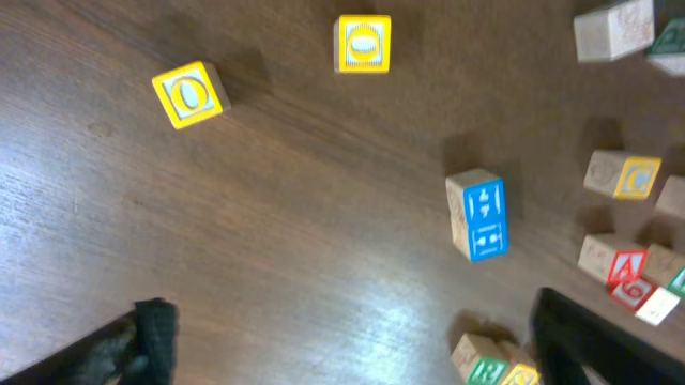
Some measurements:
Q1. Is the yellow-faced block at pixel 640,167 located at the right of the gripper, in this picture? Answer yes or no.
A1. yes

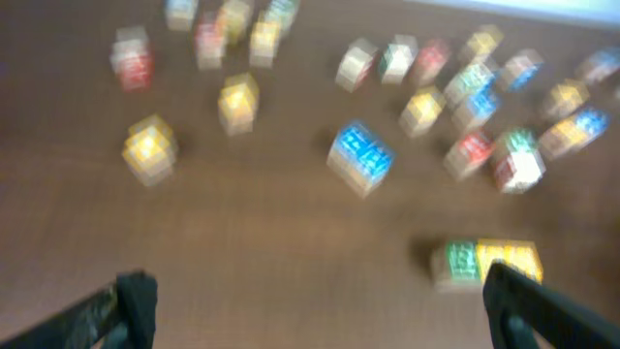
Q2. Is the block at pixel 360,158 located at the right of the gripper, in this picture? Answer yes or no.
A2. yes

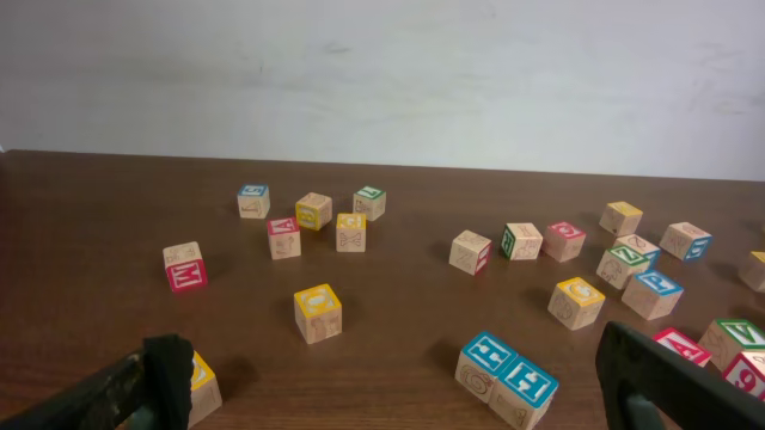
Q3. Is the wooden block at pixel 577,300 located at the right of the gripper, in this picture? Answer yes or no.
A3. yes

